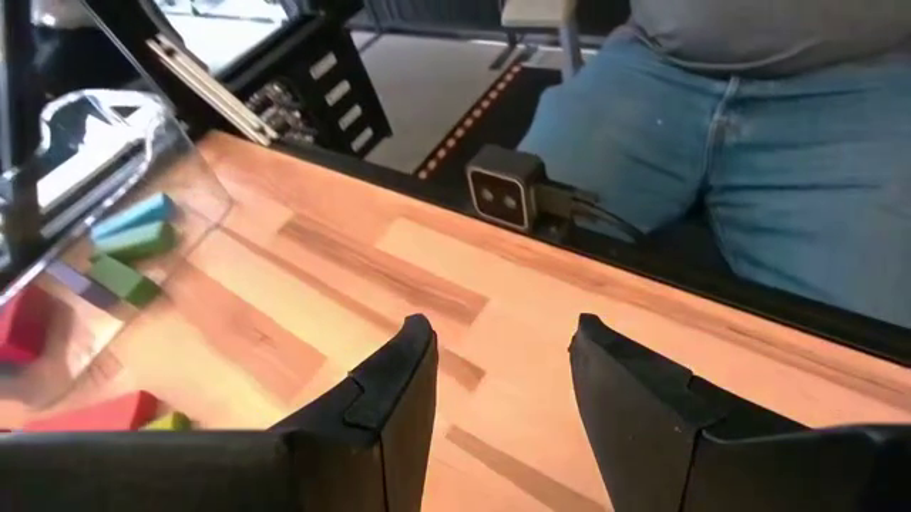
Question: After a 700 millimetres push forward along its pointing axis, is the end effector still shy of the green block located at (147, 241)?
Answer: No

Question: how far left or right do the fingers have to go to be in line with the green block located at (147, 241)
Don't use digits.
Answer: Two hundred eighty-two millimetres to the left

